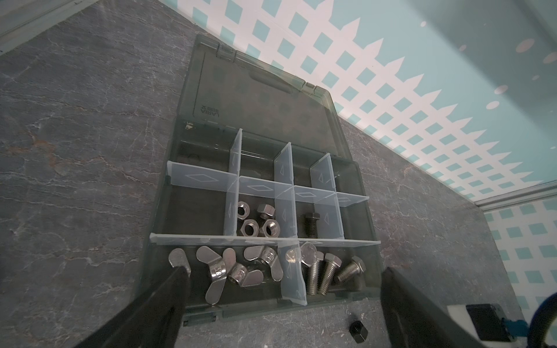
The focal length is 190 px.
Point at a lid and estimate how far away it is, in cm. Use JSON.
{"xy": [236, 92], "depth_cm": 34.5}
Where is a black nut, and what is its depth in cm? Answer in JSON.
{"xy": [358, 331], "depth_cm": 25.9}
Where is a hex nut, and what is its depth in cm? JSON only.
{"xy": [265, 209], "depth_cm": 25.7}
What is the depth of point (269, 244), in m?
0.242
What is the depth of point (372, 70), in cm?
42.4
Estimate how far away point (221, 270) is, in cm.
20.9
